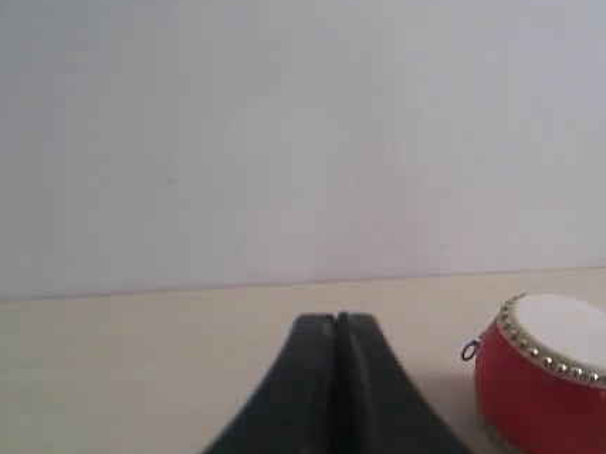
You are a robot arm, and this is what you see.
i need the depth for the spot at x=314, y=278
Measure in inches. The camera sees the spot at x=314, y=278 at a depth of 30.3 inches.
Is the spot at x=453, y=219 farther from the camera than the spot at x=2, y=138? yes
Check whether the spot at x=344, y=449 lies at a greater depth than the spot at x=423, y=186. no
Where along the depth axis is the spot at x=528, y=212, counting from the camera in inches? The spot at x=528, y=212 has a depth from the camera of 31.9 inches.
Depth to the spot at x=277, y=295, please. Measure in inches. The camera is separated from the spot at x=277, y=295 by 29.2 inches.
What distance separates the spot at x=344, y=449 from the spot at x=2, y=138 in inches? The spot at x=344, y=449 and the spot at x=2, y=138 sit about 22.2 inches from each other.
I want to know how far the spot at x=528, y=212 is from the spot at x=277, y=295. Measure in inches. The real-world distance between the spot at x=528, y=212 and the spot at x=277, y=295 is approximately 12.3 inches.
